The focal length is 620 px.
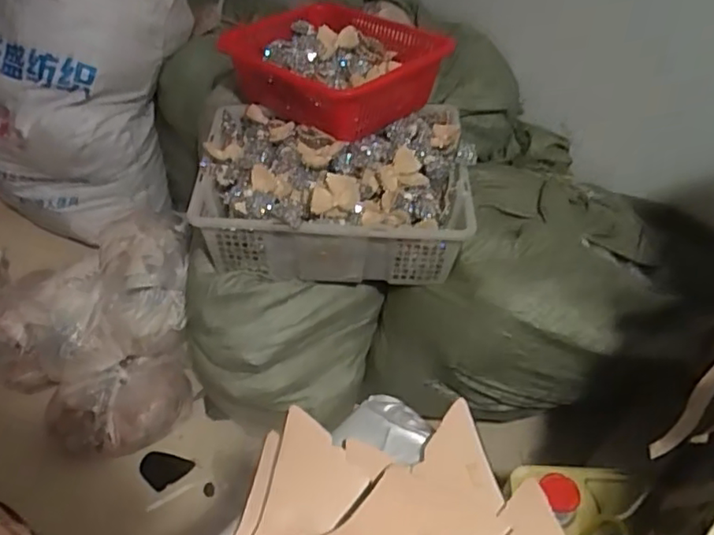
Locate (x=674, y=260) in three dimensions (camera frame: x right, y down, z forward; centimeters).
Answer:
(62.9, -1.5, 127.8)

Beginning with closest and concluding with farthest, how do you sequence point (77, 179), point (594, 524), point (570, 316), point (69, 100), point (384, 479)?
point (384, 479)
point (594, 524)
point (570, 316)
point (69, 100)
point (77, 179)

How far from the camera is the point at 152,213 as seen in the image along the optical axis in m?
1.698

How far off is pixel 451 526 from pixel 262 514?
0.527 feet

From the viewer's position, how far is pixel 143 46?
1.435 m

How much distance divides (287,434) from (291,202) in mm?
543

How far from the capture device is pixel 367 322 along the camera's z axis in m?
1.283

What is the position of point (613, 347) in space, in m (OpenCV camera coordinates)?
(0.419, 0.132, 1.050)

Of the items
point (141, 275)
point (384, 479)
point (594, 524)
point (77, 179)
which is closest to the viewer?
point (384, 479)

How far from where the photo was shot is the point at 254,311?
1124 mm

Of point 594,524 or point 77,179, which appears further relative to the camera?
point 77,179

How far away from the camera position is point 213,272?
3.682 feet

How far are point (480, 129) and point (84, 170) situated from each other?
3.081 ft

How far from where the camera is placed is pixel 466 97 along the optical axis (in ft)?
4.318

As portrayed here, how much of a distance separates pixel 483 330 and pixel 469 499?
21.87 inches

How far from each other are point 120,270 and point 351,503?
88.0 centimetres

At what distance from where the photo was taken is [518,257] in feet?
3.637

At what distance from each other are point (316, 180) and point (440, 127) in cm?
26.6

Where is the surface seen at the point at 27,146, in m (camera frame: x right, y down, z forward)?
(-0.788, -0.291, 1.436)

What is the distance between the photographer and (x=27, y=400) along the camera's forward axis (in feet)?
4.765

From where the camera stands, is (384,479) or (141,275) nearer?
(384,479)

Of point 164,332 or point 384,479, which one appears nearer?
point 384,479

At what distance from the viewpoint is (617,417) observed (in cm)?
125.3
